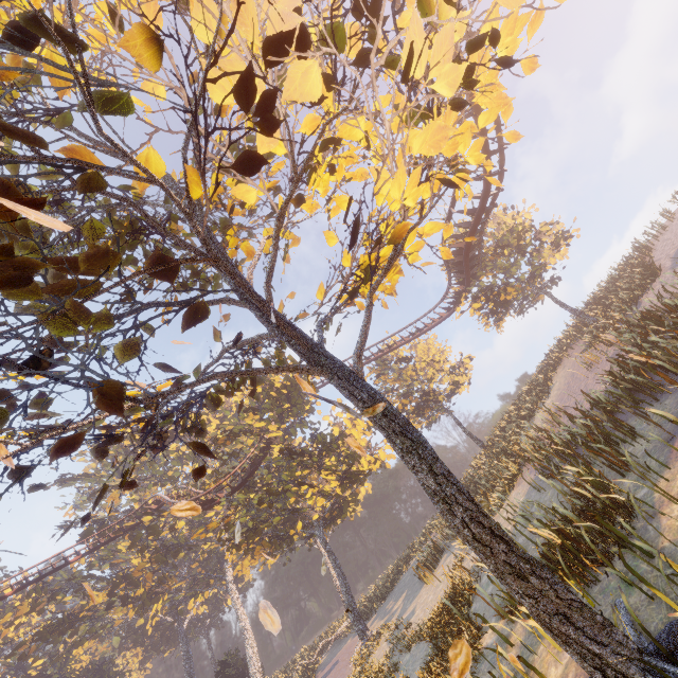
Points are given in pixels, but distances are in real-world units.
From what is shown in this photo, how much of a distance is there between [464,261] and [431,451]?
59.0ft

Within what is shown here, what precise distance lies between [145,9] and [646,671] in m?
9.60

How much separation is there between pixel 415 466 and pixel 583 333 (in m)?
27.9

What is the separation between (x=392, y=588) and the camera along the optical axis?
29562 millimetres

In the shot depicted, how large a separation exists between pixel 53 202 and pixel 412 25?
7.90 m

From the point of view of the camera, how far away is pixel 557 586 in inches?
154

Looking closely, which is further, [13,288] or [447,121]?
[447,121]

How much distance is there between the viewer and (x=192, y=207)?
126 inches

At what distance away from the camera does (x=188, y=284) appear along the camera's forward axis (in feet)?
29.8

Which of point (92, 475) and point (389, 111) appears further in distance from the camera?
point (92, 475)

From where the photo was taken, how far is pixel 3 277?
92.0 inches

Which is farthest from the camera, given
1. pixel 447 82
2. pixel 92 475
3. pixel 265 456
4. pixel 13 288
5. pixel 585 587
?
pixel 92 475

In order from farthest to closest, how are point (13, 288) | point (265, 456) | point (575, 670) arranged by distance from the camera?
point (265, 456), point (575, 670), point (13, 288)

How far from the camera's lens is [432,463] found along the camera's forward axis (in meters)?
4.23

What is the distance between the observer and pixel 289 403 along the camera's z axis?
29.2 m

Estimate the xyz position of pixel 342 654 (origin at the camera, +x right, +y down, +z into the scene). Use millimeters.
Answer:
(297, 25218, 27125)

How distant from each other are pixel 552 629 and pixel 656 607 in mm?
2244

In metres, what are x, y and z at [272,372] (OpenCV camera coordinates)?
(-0.91, 0.46, 4.68)

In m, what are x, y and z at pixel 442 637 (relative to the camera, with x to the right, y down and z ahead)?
(3.12, 9.01, 10.24)

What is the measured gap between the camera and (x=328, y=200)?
26.9 feet

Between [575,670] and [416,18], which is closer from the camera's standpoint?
[416,18]

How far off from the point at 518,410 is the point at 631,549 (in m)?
24.7

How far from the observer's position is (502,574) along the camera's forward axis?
155 inches
